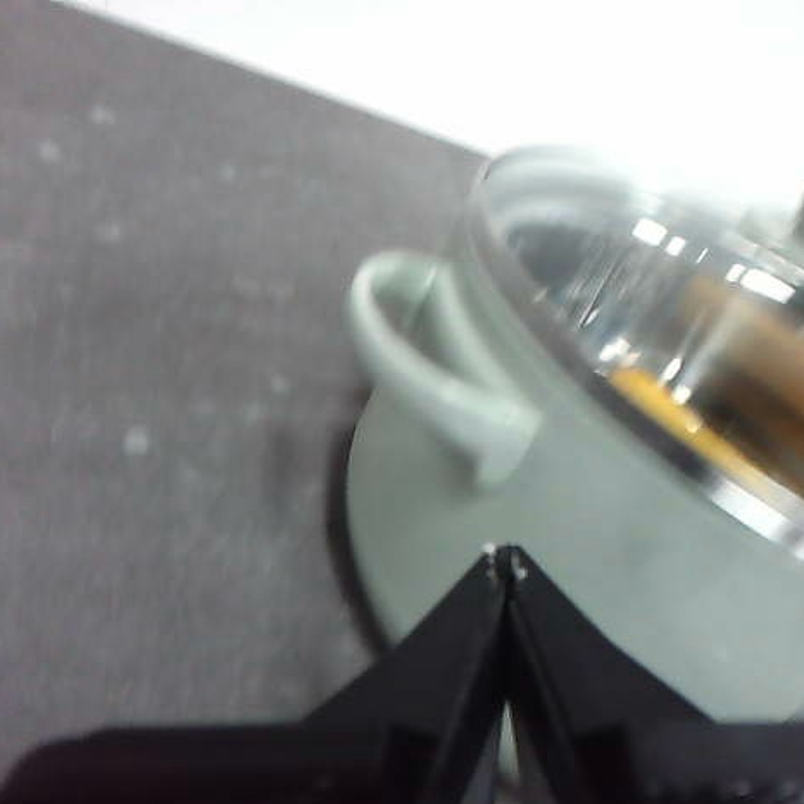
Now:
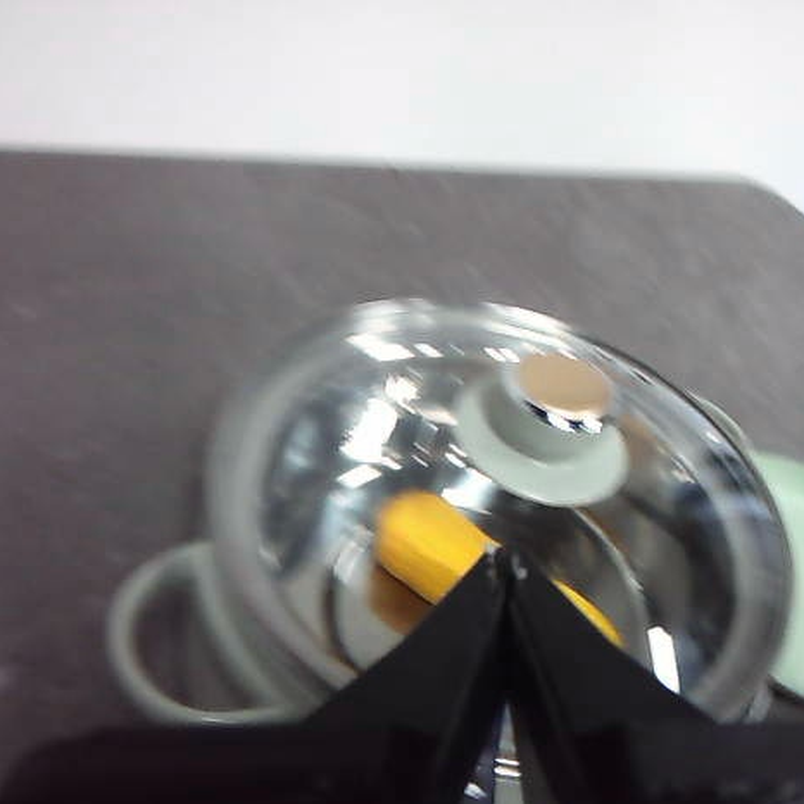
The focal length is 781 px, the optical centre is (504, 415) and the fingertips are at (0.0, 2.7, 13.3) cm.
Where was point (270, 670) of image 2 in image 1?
[517, 378]
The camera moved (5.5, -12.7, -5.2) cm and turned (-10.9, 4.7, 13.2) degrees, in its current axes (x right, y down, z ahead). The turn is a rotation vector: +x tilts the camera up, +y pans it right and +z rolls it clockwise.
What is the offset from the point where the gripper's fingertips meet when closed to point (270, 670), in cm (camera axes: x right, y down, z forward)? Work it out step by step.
Match in image 1: (517, 378)
Lens distortion: small
Without the rotation = (517, 378) rotated by (10.9, -4.7, -13.2) degrees = (426, 232)
Disparity in y = 232 - 670 = -438 px
Pixels from centre = 232 - 415 = -183 px
Depth = (focal length · move down - pixels from centre · move ahead) / disparity = (781 · (-12.7) - (-183) · (-5.2)) / (-438) = (-9918.7 - 951.6) / (-438) = -10870.3 / (-438) = 24.8 cm
Right of the camera = (x - centre x) · depth / focal length = (270 - 504) · 24.8 / 781 = -7.4 cm
Down from the camera = (y - centre y) · depth / focal length = (670 - 415) · 24.8 / 781 = 8.1 cm
From the fingertips = (right, down, depth) - fingertips = (-7.4, 8.1, 24.8) - (0.0, 2.7, 13.3) = (-7.4, 5.4, 11.5) cm
Between the fingers? no
